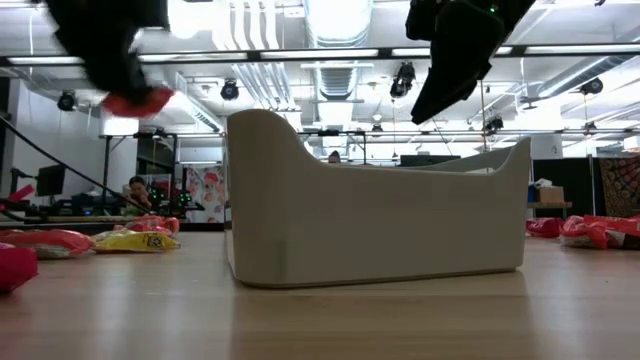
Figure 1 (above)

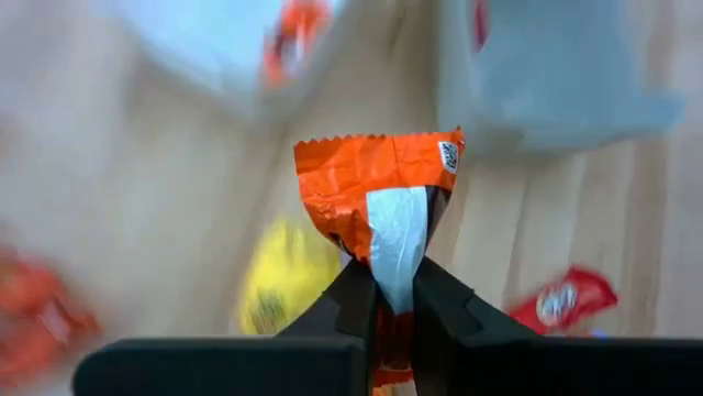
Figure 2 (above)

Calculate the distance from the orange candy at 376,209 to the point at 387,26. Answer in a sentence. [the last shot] The distance separating the orange candy at 376,209 and the point at 387,26 is roughly 25.1 cm.
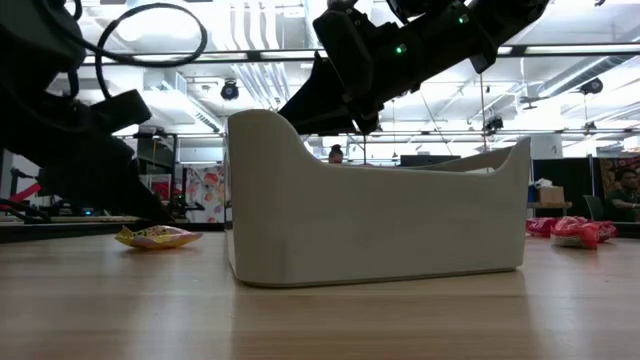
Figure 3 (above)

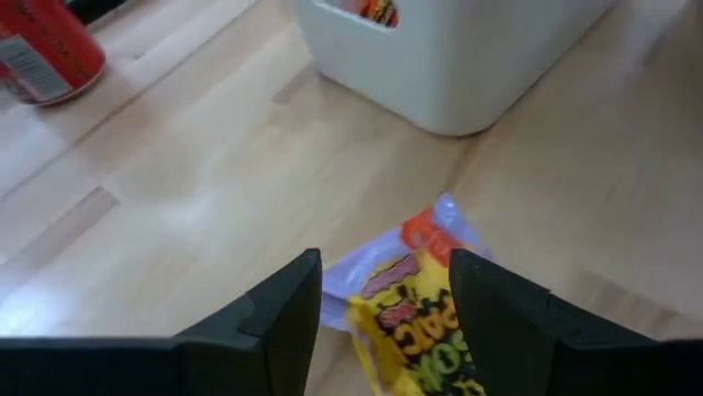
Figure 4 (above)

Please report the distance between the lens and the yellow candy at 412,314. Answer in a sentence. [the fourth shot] The estimated depth of the yellow candy at 412,314 from the camera is 11.7 cm.
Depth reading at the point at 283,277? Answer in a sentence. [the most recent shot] The distance from the camera to the point at 283,277 is 8.4 cm.
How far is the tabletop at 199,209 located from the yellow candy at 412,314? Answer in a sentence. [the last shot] The distance separating the tabletop at 199,209 and the yellow candy at 412,314 is roughly 11.7 cm.
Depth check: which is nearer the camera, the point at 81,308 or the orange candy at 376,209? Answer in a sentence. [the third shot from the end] Out of the point at 81,308 and the orange candy at 376,209, closest to the camera is the orange candy at 376,209.
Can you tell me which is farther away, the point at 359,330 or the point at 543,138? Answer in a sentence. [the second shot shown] Given the point at 359,330 and the point at 543,138, the farther one from the lens is the point at 543,138.
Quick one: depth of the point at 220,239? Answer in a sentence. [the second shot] Relative to the camera, the point at 220,239 sits at a depth of 23.9 cm.
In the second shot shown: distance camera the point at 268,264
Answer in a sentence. The distance between the lens and the point at 268,264 is 22.8 cm.
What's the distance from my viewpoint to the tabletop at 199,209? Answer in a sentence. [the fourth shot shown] The camera sees the tabletop at 199,209 at a depth of 17.5 cm.
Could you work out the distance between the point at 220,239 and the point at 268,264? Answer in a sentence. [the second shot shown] The Euclidean distance from the point at 220,239 to the point at 268,264 measures 4.0 cm.
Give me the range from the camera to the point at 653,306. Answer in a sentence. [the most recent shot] The point at 653,306 appears at a camera distance of 12.3 cm.
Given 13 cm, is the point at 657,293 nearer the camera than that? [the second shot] No.
